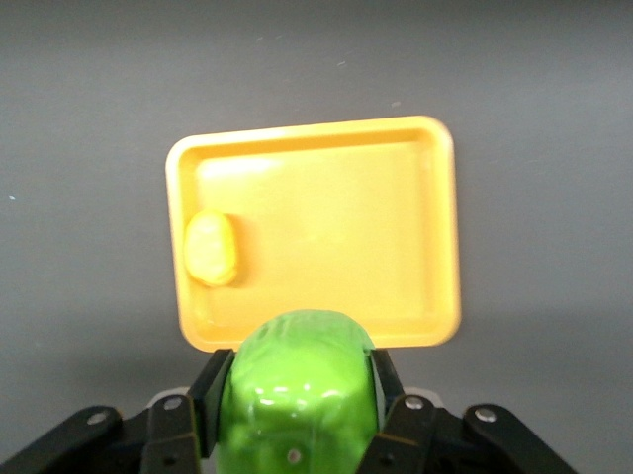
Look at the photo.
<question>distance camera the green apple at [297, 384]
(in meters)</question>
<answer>Approximately 0.119 m.</answer>
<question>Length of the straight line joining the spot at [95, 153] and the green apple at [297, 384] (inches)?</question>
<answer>Somewhere around 19.1 in.</answer>
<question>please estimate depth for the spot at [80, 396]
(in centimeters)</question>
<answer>It's about 51.0 cm away.</answer>
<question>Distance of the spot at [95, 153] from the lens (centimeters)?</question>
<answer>48.4 cm or so.</answer>
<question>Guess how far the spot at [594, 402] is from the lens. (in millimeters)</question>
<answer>Close to 455 mm.</answer>
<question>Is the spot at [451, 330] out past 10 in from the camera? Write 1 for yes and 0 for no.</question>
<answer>1</answer>
